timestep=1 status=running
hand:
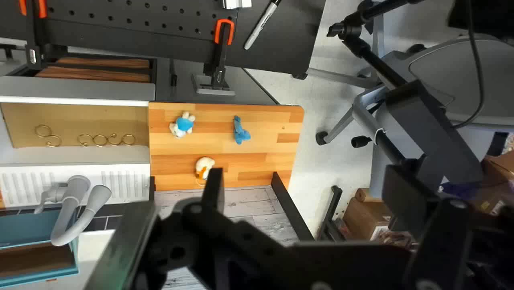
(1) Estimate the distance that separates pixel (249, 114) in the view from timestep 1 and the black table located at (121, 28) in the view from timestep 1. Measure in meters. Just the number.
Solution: 0.339
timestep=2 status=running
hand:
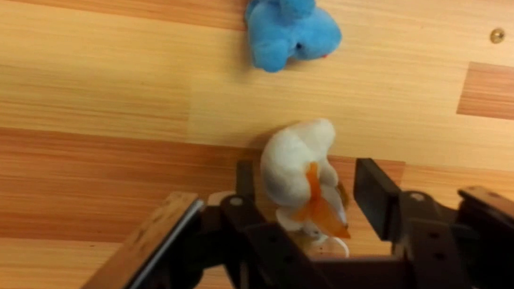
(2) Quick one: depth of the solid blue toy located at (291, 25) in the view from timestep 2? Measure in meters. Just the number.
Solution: 0.151
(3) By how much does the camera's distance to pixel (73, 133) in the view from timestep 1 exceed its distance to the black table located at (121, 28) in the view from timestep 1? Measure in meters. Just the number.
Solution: 0.160
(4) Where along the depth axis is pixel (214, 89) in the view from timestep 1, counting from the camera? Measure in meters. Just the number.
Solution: 0.793
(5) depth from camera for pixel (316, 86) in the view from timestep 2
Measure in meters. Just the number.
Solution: 0.198
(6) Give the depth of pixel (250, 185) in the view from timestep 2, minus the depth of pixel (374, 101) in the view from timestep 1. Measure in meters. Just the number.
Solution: -0.842
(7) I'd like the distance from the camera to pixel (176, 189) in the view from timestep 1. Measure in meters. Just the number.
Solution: 0.806
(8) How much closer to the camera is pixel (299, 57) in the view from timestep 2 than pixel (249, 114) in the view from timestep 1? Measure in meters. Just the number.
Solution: 0.587
